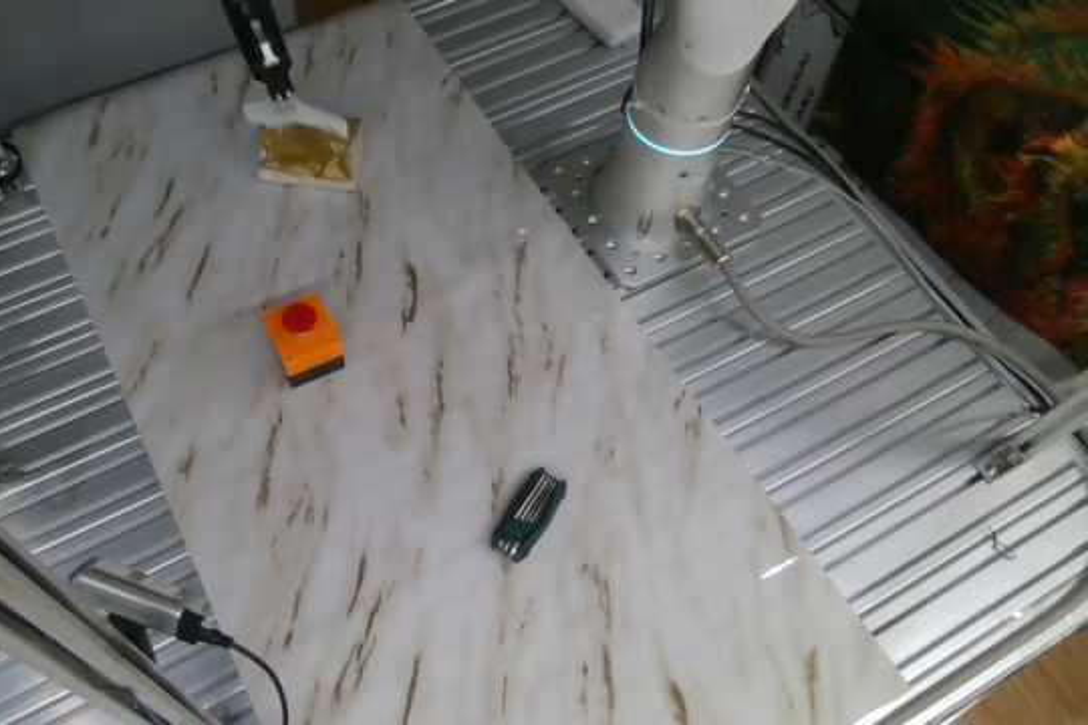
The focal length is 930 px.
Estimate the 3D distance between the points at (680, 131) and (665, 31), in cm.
12.5
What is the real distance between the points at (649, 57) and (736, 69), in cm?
9.5
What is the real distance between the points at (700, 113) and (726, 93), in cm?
3.4
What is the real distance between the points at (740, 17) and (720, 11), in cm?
2.4
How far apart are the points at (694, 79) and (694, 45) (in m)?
0.05
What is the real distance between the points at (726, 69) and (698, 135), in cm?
10.0
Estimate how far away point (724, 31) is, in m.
0.93
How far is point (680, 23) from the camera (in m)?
0.93
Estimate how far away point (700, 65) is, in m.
0.97
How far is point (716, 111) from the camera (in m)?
1.04
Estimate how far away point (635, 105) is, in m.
1.08
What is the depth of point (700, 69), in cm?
97.9
